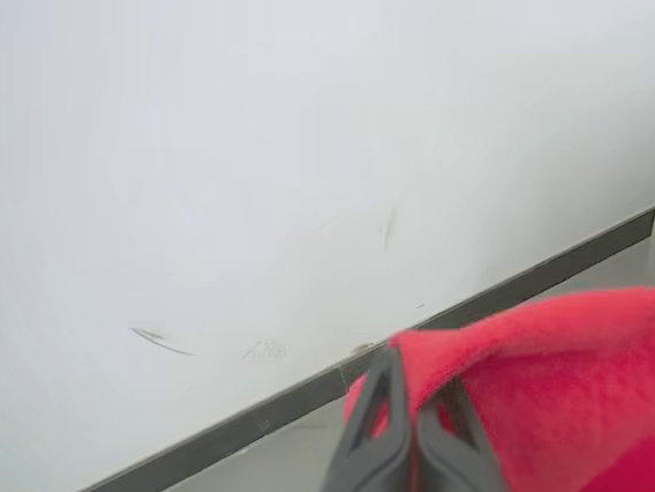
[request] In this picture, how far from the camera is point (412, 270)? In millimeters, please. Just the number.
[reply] 668
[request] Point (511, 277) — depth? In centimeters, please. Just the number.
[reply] 73.3
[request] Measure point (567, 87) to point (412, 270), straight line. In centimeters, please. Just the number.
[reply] 28.6
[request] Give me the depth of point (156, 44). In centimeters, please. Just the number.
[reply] 49.6
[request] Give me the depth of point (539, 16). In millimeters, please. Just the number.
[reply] 604
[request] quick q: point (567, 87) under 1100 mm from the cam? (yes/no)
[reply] yes
